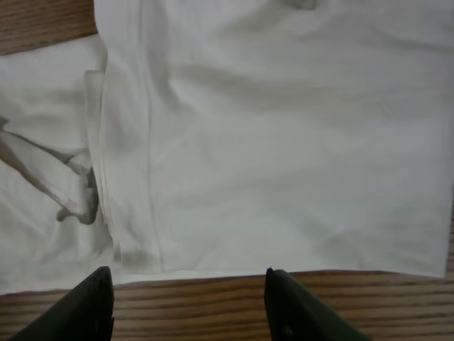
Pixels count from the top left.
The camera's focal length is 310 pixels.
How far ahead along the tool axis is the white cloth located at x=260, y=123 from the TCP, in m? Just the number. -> 0.105
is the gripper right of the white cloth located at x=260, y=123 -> No.
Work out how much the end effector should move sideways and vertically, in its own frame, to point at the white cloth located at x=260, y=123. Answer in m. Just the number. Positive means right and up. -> [0.038, 0.020]
